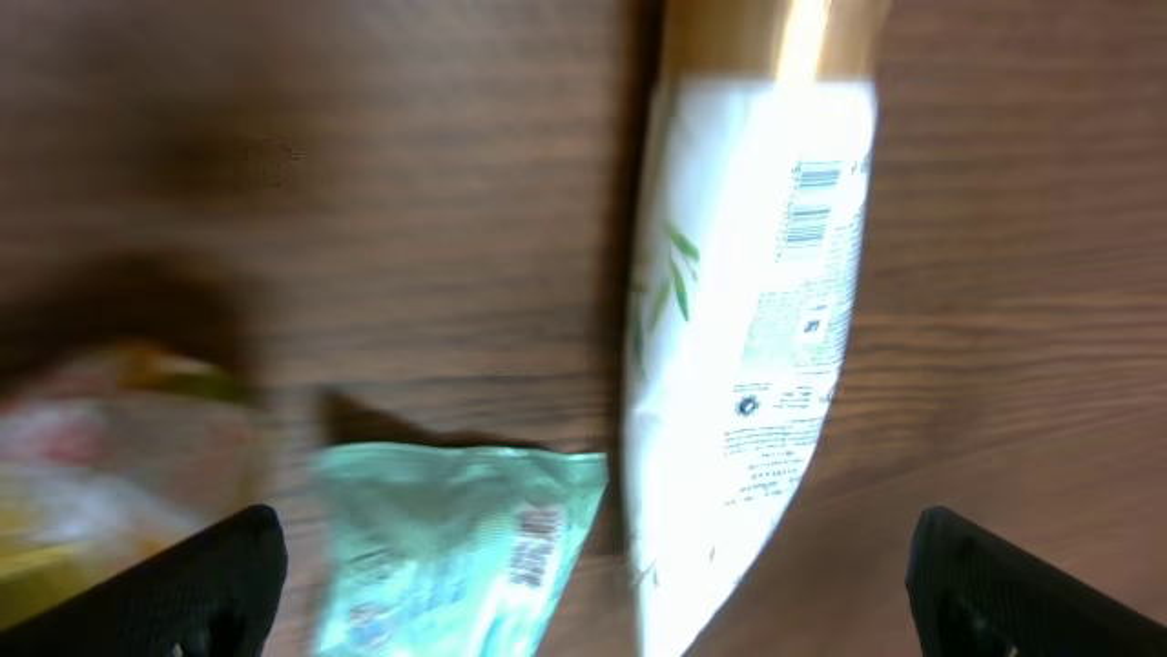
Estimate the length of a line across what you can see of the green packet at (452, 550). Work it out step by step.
True size ≈ 6.9 cm
Endpoints: (332, 550), (578, 550)
Apparent size = 578 − 332 = 246 px
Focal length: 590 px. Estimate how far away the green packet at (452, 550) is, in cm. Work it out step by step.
Depth = focal length × true size ÷ apparent size = 590 × 6.9 ÷ 246 = 16.5 cm
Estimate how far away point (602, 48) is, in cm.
14.2
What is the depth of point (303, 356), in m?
0.14
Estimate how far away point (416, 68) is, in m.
0.13
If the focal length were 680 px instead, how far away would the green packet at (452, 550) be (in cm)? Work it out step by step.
Depth = focal length × true size ÷ apparent size = 680 × 6.9 ÷ 246 = 19.1 cm
